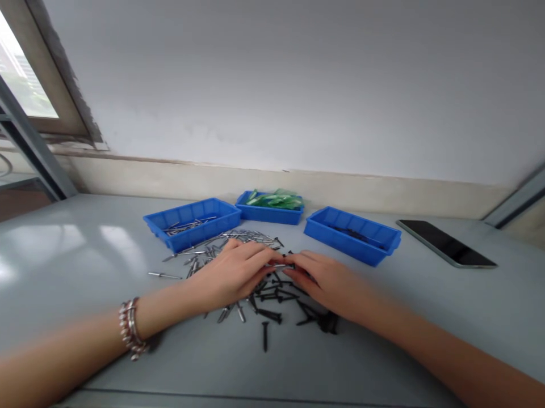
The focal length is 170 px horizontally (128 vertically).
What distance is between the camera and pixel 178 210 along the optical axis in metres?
0.333

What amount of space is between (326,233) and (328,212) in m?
0.095

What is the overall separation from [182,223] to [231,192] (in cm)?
15.8

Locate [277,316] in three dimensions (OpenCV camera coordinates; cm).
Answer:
(0.5, 17.3, 20.9)

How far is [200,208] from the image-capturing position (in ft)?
1.208

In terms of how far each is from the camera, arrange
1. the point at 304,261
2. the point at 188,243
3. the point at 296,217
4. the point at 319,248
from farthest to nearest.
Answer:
the point at 296,217, the point at 319,248, the point at 188,243, the point at 304,261

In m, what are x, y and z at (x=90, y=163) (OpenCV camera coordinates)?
(-0.468, -0.135, 0.421)

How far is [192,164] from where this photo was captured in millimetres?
415

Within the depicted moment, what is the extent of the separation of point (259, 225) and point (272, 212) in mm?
45

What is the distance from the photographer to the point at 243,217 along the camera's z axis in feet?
1.283

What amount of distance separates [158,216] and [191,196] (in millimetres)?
175

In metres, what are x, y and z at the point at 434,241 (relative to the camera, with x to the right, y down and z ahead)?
(0.492, 0.149, 0.562)

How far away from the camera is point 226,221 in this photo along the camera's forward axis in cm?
32.8

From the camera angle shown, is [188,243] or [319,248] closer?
[188,243]

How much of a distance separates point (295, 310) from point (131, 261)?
60.5 centimetres

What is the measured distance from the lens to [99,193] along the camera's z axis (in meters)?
0.465

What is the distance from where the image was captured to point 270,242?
0.325 metres

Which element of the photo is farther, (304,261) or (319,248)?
(319,248)

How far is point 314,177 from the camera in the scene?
1.430 ft

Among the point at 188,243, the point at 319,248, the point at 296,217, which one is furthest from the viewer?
the point at 296,217

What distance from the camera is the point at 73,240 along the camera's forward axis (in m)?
0.513

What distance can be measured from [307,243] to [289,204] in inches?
4.41
